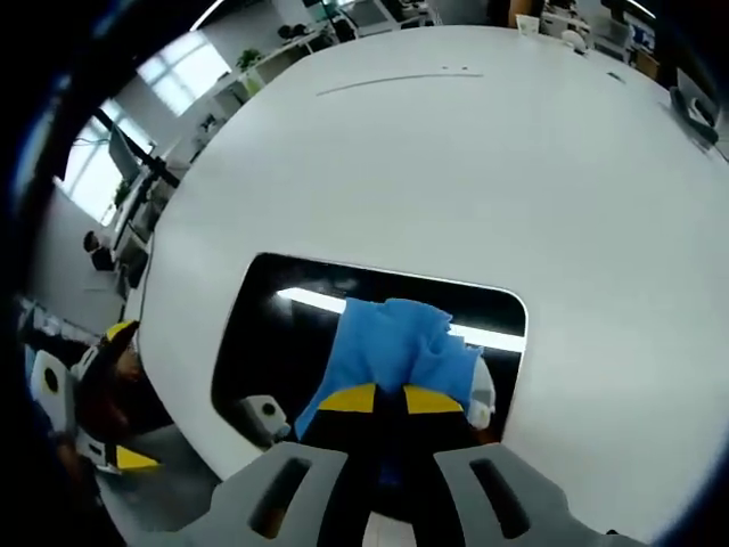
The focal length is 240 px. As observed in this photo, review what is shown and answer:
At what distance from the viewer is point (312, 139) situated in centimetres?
27.2

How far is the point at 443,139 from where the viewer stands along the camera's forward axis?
0.662 ft

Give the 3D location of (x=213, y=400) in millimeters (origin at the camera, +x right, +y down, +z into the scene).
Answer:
(-157, 116, 166)

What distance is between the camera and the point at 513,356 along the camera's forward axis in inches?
4.52

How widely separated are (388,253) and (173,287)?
33.3 cm

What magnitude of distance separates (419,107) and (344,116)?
0.105 m

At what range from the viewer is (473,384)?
0.105 m

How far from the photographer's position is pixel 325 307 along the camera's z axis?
16.4cm

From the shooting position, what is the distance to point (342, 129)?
0.261 metres

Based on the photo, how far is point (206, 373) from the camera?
0.186 metres

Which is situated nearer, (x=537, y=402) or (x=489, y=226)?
(x=537, y=402)

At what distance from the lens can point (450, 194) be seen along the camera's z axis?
6.89 inches

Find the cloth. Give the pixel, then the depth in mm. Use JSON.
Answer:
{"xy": [393, 350], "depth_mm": 110}

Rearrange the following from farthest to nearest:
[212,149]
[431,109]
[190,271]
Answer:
[212,149], [190,271], [431,109]

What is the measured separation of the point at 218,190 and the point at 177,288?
175 mm

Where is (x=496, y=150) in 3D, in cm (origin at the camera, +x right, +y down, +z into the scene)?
(10.8, -11.7, 17.9)

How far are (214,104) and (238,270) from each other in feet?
16.250

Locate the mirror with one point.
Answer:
(284,331)

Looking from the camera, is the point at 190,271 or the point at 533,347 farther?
the point at 190,271
